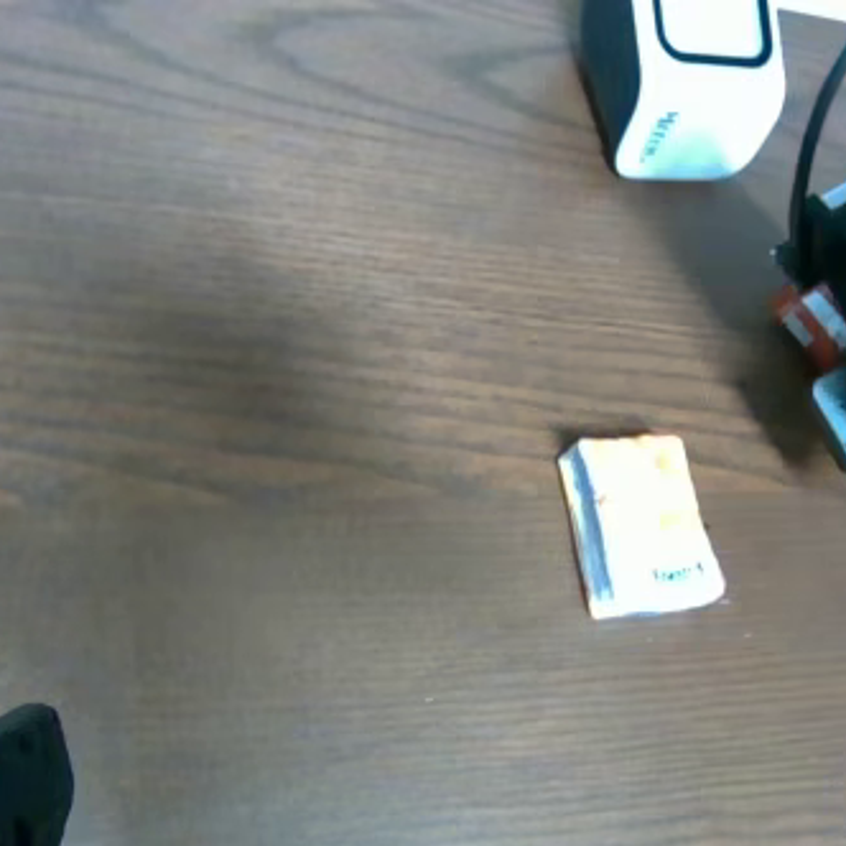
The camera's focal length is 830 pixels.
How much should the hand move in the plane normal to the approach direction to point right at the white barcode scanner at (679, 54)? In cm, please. right: 10.7cm / up: 7.3cm
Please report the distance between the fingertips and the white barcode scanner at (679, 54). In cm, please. approx 40.5cm
